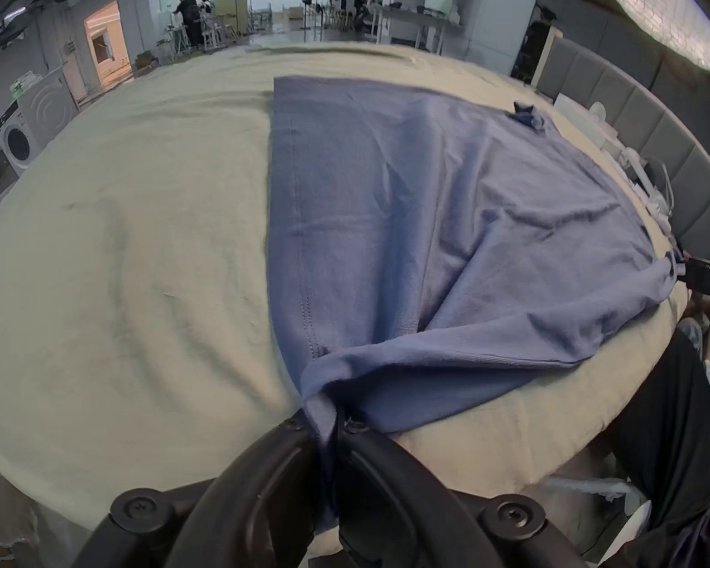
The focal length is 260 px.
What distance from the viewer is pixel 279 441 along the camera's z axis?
0.233ft

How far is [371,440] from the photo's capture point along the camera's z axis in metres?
0.074

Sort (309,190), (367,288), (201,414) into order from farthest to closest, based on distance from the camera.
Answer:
1. (309,190)
2. (367,288)
3. (201,414)

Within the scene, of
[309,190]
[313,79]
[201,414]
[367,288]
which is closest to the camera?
[201,414]

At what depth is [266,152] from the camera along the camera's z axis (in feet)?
0.651

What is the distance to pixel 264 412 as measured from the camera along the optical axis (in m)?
0.109

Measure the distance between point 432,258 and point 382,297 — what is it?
4.4 cm

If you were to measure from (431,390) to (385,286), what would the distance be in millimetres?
62

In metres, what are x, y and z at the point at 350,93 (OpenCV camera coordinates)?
(-0.002, -0.239, 0.265)

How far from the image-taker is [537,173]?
0.805ft

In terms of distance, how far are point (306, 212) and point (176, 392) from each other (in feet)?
0.442

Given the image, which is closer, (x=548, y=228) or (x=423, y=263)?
(x=423, y=263)

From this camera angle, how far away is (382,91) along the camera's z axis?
28.3 cm

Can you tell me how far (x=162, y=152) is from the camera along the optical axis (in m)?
0.200

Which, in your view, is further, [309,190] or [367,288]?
[309,190]

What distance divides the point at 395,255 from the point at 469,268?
0.164ft

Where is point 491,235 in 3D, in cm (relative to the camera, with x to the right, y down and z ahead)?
(10.2, -3.7, 17.5)

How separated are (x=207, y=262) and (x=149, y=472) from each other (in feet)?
0.426

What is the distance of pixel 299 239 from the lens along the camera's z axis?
0.154m

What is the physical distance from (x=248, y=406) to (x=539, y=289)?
204 millimetres

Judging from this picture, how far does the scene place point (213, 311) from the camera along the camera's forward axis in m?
0.128

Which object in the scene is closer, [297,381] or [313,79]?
[297,381]

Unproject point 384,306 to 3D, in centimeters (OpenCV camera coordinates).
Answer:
(1.6, 1.2, 13.9)
